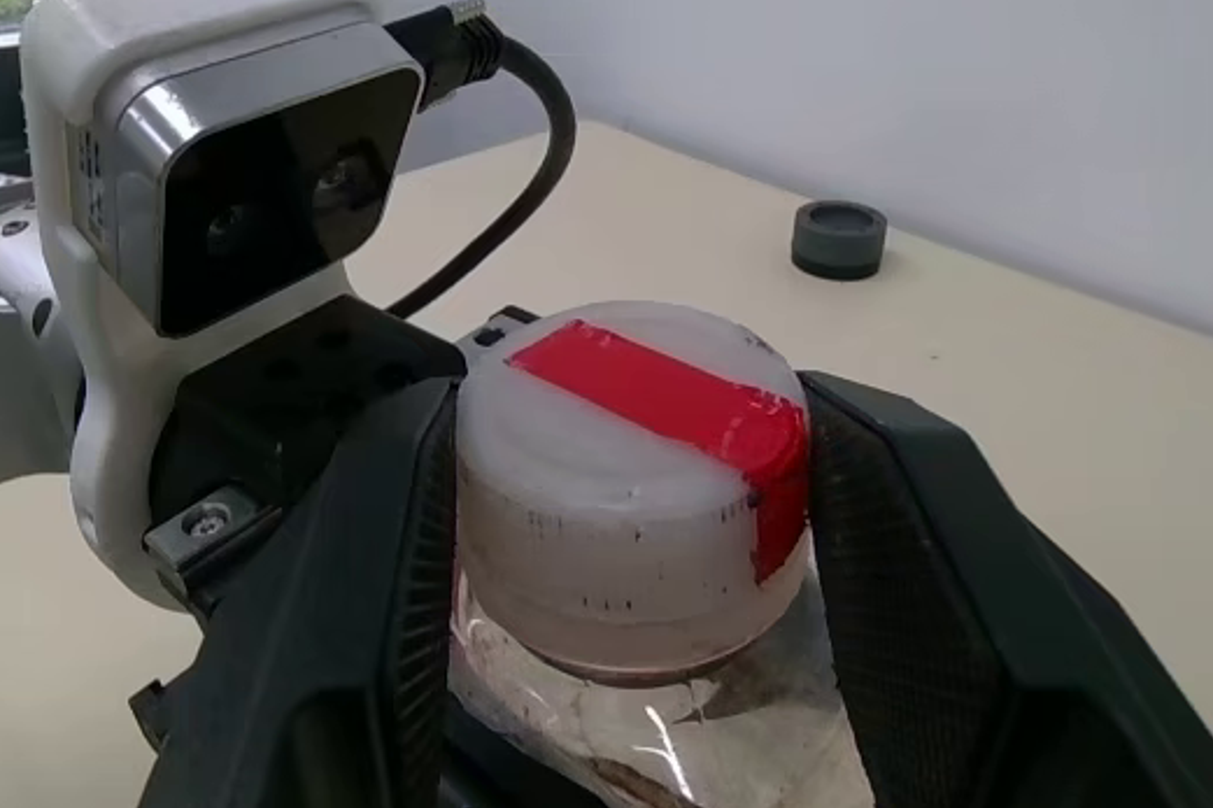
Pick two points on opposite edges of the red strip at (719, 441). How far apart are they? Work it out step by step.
Real span ~ 3.4 cm
Opposite edges: (582, 321), (804, 516)
Span in pixels = sqrt((804 - 582)**2 + (516 - 321)**2) = 295 px
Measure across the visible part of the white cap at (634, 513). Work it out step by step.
Real span ~ 4.4 cm
Opposite edges: (634, 303), (634, 681)
Span in pixels = 681 - 303 = 378 px
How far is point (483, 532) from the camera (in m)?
0.09
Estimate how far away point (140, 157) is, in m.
0.10
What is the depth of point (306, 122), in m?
0.11
